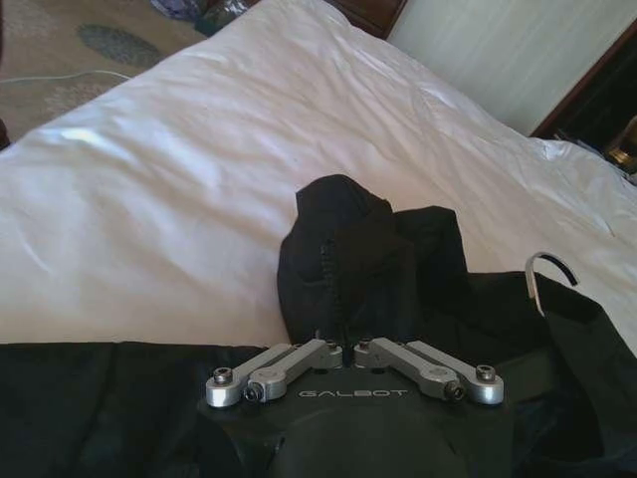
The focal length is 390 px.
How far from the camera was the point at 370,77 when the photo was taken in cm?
94.8

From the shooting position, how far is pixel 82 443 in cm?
16.0

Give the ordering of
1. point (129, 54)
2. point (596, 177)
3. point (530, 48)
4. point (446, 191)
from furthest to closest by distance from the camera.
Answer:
point (530, 48) → point (129, 54) → point (596, 177) → point (446, 191)

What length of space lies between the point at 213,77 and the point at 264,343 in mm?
393

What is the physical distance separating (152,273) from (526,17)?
3563 mm

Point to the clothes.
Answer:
(343, 250)

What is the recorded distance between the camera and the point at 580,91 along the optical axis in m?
3.072

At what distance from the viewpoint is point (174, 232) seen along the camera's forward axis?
29.5 centimetres

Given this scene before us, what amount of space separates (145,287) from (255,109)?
1.055ft

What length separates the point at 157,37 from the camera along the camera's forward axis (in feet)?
6.776

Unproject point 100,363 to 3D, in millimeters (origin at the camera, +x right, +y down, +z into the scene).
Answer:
(-103, 56, 181)

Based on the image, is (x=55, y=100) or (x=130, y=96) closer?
(x=130, y=96)

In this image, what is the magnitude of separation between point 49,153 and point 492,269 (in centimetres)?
49.6

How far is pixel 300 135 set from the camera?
1.641ft

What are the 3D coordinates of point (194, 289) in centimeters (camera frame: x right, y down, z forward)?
(-8.6, 3.1, 26.8)

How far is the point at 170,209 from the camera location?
1.014 ft

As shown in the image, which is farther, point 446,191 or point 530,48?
point 530,48

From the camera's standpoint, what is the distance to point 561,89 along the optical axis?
3182 mm
